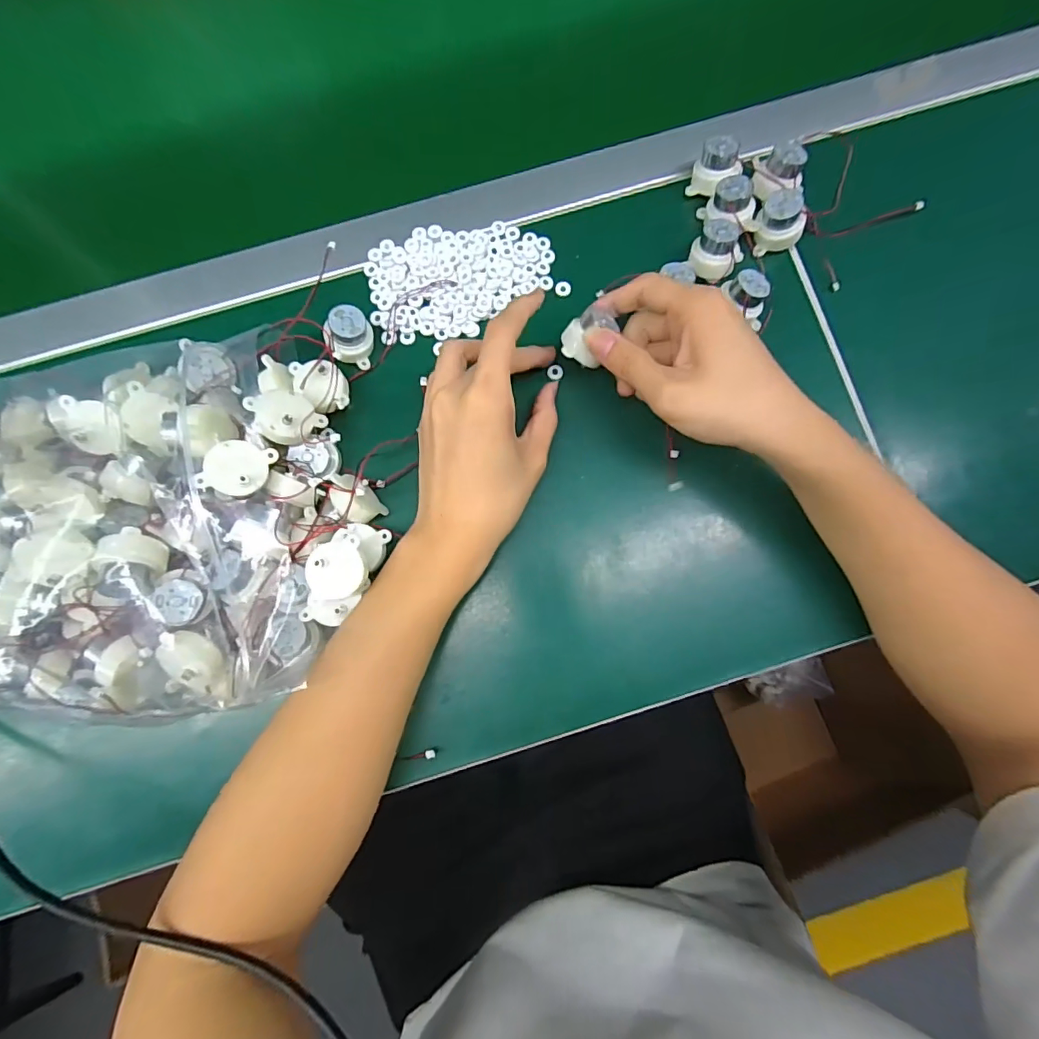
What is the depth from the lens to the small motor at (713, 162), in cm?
34.0
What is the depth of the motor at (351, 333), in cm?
32.6
